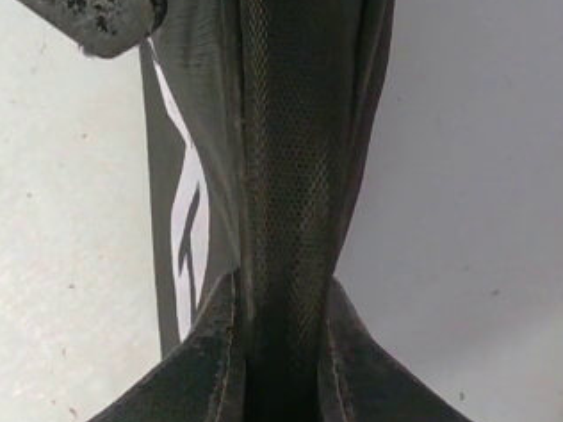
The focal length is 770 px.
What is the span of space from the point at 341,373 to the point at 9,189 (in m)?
0.25

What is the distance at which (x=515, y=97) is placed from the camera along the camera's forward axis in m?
0.33

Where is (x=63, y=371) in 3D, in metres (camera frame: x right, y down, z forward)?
(-0.091, 0.066, 0.320)

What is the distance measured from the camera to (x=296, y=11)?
0.323 feet

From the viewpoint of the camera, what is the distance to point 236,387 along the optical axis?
0.09 m

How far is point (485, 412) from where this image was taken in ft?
1.08

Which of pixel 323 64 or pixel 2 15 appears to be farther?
pixel 2 15

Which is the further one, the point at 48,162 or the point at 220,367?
the point at 48,162

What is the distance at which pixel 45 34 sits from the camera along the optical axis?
0.32 meters

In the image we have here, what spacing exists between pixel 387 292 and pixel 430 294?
1.8 cm

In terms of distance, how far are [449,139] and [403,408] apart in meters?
0.25

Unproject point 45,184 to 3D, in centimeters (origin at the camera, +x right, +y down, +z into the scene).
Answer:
(-9.7, -1.1, 31.8)

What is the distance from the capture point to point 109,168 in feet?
1.05

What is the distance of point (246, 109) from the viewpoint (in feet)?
0.33

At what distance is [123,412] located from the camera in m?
0.08

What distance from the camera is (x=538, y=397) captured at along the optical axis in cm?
32.9

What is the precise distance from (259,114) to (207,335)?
0.03 metres

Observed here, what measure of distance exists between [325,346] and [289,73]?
0.119 ft

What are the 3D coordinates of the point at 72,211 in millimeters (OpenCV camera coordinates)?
(-87, 0, 319)

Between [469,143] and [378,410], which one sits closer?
[378,410]

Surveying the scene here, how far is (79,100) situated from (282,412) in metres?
0.25
